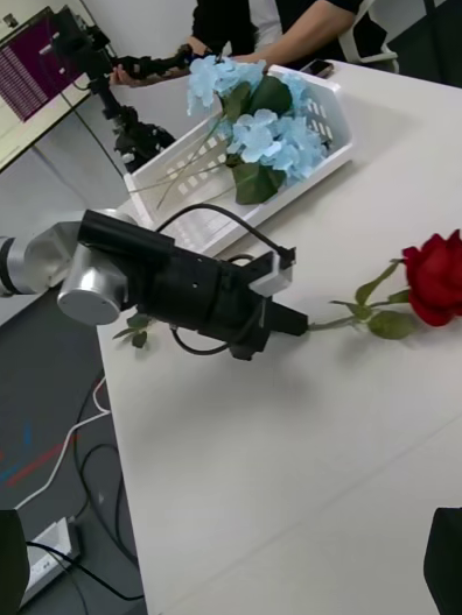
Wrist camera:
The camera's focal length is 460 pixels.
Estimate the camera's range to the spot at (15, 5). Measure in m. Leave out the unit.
1.739
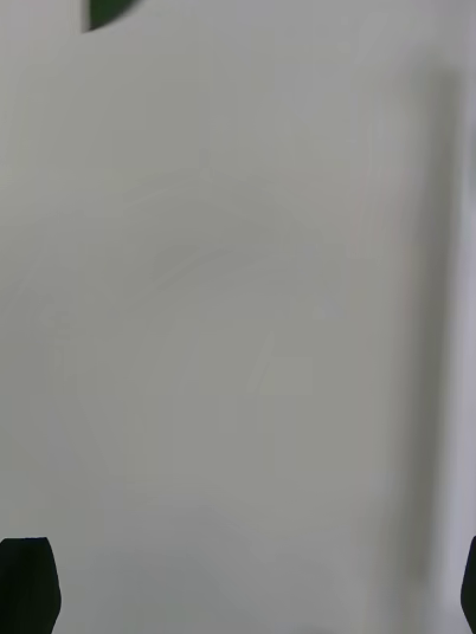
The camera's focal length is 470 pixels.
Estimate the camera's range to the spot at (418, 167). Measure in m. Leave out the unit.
0.258
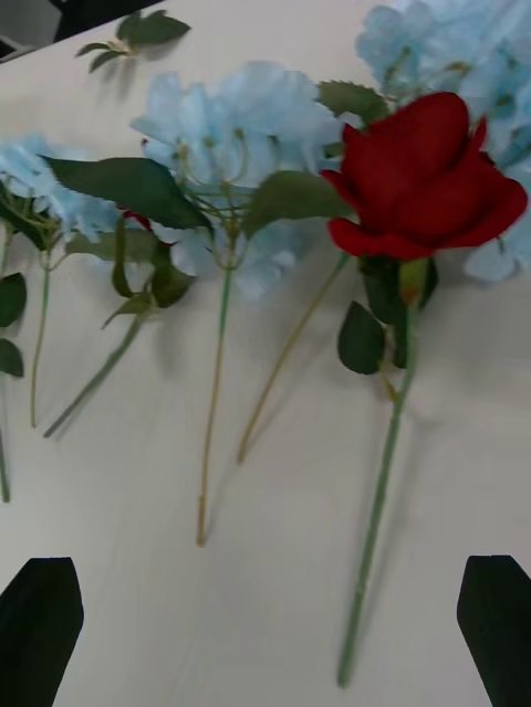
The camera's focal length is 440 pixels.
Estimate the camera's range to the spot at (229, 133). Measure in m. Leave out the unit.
0.293
